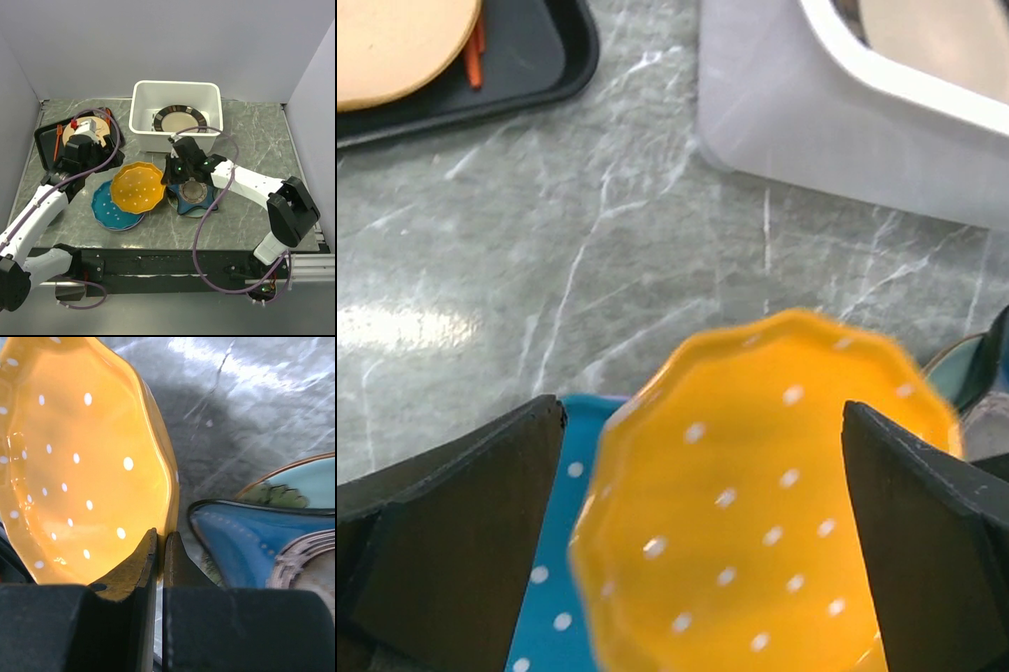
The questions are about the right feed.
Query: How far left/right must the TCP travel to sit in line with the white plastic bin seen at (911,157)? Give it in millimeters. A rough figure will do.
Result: It comes to 101 millimetres right.
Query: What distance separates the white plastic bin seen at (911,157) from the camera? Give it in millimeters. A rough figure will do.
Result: The camera is 288 millimetres from the white plastic bin seen at (911,157).
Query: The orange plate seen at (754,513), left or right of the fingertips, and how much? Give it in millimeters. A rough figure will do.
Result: Looks like 20 millimetres right.
